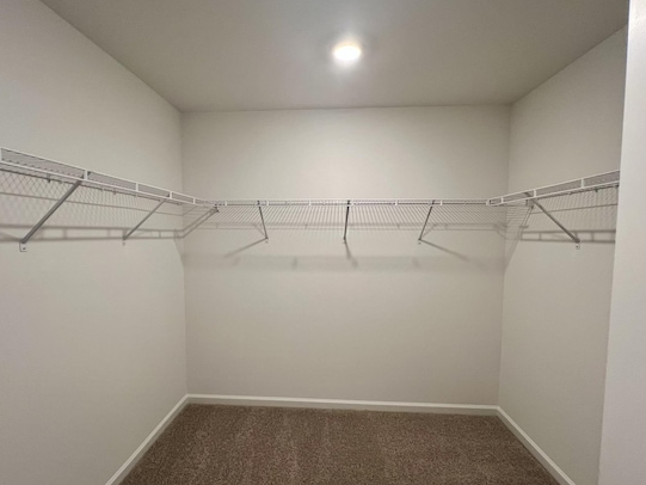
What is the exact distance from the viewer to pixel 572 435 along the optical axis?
1700 mm

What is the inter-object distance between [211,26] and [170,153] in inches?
44.0

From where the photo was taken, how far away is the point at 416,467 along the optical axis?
1.84m

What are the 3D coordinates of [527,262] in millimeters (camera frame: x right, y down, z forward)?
(1438, 147, 2149)

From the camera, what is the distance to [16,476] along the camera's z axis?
107cm

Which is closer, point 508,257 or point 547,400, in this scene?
point 547,400

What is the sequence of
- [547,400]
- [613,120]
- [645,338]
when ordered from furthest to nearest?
[547,400]
[613,120]
[645,338]

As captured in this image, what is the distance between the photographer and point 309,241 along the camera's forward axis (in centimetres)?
244

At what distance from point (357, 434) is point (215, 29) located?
2677 millimetres

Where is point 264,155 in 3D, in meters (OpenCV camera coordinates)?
(-0.50, -0.71, 2.43)

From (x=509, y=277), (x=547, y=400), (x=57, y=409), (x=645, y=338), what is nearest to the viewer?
(x=645, y=338)

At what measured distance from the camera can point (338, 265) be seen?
2442mm

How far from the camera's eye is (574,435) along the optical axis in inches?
66.2

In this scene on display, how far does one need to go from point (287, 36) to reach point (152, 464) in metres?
2.64

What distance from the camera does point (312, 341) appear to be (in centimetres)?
246

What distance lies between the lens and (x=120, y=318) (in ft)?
5.45

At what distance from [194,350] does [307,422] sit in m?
1.14

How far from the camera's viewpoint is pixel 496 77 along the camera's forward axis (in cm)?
197

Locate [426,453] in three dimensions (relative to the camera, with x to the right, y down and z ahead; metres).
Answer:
(0.70, 1.44, 1.97)

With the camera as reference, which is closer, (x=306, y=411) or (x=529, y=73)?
(x=529, y=73)

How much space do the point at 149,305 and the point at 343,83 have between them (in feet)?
6.58

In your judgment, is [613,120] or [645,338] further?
[613,120]

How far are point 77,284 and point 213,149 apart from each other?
147 centimetres
